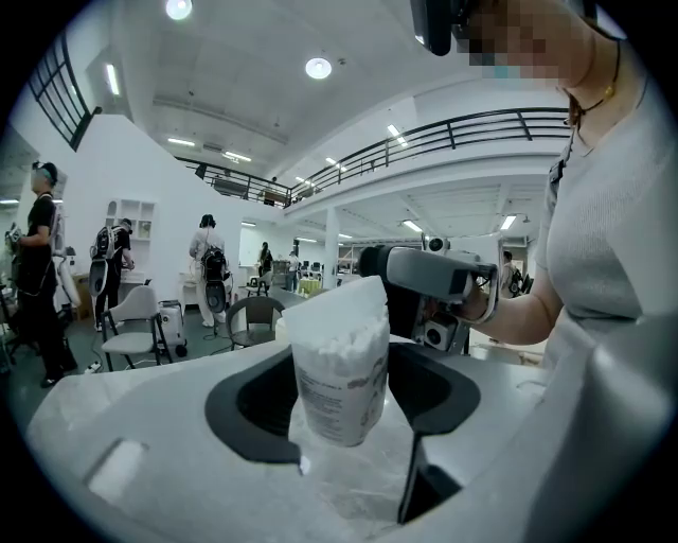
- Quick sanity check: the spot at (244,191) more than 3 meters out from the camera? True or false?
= True.
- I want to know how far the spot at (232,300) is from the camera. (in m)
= 2.84
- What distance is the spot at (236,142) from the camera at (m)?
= 4.85
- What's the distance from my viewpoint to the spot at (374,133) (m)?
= 4.69
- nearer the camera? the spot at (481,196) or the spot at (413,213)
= spot at (481,196)
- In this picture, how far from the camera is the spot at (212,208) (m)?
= 2.56
